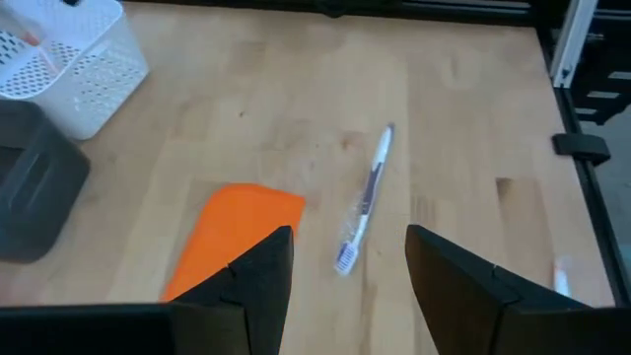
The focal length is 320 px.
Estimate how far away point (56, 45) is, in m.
0.430
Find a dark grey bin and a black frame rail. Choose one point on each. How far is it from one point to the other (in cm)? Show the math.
Dark grey bin: at (35, 187), depth ≈ 28.1 cm
Black frame rail: at (603, 215), depth ≈ 32.3 cm
Offset across the image ≈ 54.4 cm
Depth offset = 32.3 − 28.1 = 4.2 cm
Total distance = √(offset across the image² + depth offset²) = √(54.4² + 4.2²) = 54.6 cm
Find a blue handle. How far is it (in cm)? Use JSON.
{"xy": [364, 200], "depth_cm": 33.2}
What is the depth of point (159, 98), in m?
0.394
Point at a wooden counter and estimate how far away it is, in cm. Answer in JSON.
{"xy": [463, 128], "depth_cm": 37.3}
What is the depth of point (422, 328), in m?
0.280
